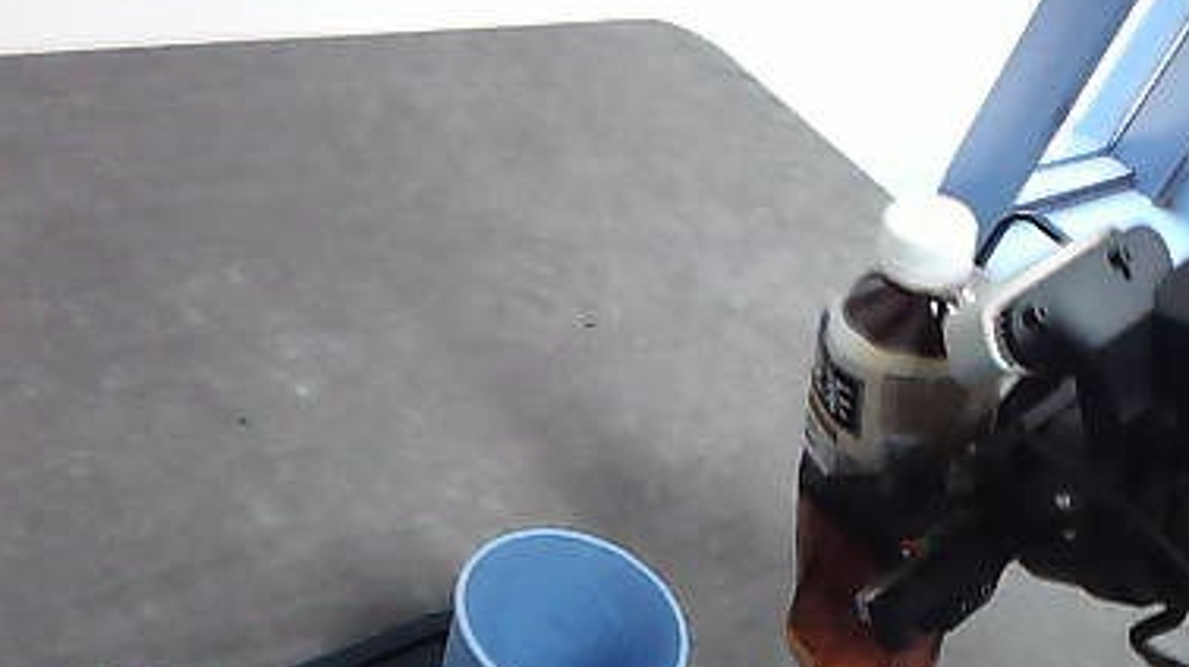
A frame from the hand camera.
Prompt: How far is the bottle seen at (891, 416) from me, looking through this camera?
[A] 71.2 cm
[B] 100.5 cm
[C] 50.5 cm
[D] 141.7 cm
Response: [C]

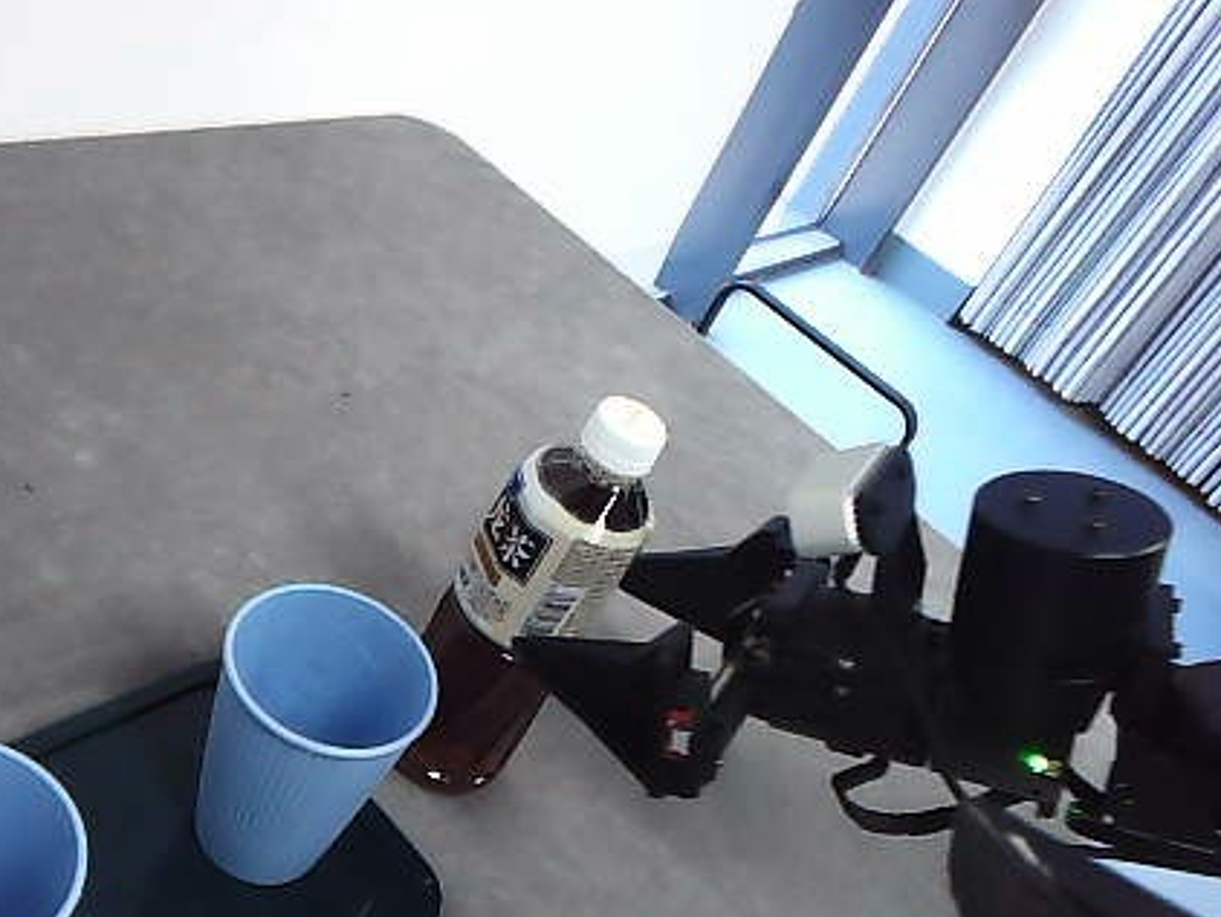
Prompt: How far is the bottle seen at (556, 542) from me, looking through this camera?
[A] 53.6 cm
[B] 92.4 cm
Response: [A]

